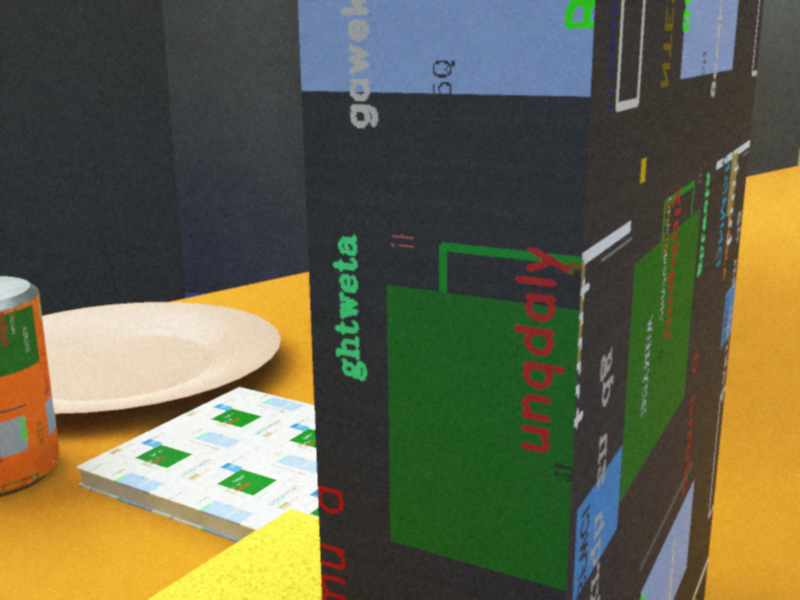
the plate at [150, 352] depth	705 mm.
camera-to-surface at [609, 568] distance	215 mm.
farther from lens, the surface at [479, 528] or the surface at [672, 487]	The surface at [672, 487].
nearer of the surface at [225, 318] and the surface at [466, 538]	The surface at [466, 538].
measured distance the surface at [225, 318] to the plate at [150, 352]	76 mm.
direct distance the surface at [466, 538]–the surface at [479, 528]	4 mm.
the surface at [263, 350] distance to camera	673 mm.
